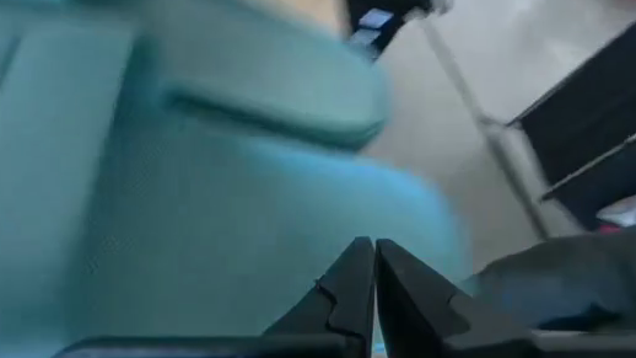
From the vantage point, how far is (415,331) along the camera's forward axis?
2.63 inches

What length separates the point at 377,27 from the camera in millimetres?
638

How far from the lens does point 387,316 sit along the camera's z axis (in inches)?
3.40

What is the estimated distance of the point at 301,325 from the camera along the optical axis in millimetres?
60

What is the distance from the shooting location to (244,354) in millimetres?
34

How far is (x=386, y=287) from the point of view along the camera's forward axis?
86mm

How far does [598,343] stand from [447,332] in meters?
0.026

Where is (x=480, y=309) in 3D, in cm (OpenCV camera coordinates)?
(2.7, 2.2, 6.4)

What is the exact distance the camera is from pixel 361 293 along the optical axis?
0.235 ft

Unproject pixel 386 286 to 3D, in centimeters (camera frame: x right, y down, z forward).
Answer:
(1.5, 2.3, 8.6)

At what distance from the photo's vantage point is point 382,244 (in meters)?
0.099

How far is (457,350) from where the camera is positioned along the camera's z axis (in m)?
0.052

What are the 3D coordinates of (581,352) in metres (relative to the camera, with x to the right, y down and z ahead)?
(0.023, 0.015, 0.033)
